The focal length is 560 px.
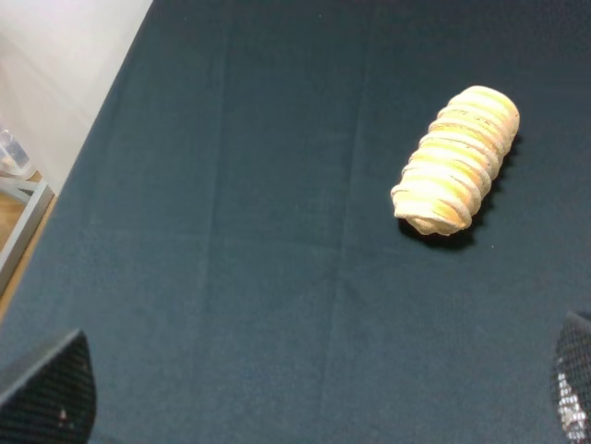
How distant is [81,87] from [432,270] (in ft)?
2.014

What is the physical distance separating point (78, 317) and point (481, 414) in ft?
0.956

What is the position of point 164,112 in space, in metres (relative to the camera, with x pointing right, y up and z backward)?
(-0.120, 0.098, -0.520)

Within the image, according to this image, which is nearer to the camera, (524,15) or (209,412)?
(209,412)

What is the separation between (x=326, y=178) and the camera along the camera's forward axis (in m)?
0.478

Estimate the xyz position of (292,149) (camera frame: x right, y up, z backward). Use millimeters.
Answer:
(-2, 61, -495)

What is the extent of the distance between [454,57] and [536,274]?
9.27 inches

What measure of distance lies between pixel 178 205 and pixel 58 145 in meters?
0.562

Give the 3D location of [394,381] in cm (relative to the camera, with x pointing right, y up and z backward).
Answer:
(6.9, -11.1, -38.7)

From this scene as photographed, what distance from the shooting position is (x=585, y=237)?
44.3 cm

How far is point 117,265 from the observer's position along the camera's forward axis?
438 mm

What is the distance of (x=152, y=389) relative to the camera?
0.388m

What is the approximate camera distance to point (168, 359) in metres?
0.398

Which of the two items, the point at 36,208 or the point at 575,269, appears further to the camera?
the point at 36,208

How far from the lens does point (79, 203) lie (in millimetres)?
469

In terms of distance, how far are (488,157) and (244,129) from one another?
210 mm

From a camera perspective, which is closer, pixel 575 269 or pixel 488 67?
pixel 575 269

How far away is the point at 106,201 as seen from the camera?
0.469m

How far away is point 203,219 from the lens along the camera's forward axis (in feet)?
1.503

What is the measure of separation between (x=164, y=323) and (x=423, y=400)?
0.190 metres

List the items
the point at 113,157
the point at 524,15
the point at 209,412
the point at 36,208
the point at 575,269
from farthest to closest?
the point at 36,208
the point at 524,15
the point at 113,157
the point at 575,269
the point at 209,412

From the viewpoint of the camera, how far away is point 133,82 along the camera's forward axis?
1.775ft

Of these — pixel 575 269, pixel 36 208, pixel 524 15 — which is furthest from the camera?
pixel 36 208
